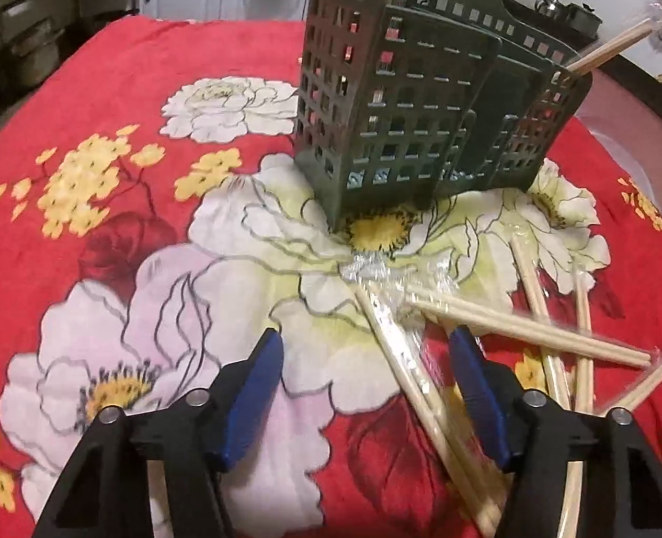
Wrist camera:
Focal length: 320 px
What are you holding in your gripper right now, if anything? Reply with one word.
Nothing
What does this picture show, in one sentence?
It shows a robot's gripper over a flower-patterned red tablecloth with wrapped wooden chopsticks and a dark plastic basket on it.
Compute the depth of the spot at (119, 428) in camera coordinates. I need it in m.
0.062 m
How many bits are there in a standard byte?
Eight bits
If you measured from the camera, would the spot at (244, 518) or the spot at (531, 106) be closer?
the spot at (244, 518)
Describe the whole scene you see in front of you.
A table is covered with a red cloth printed with large pale flowers and small yellow ones. A dark plastic basket with square holes stands toward the back, and several pairs of wooden chopsticks in clear wrappers lie in front of it on the right. Dark gripper fingers with blue pads reach in from the bottom edge.
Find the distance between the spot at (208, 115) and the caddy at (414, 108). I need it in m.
0.151 m
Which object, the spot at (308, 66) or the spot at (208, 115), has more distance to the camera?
the spot at (208, 115)
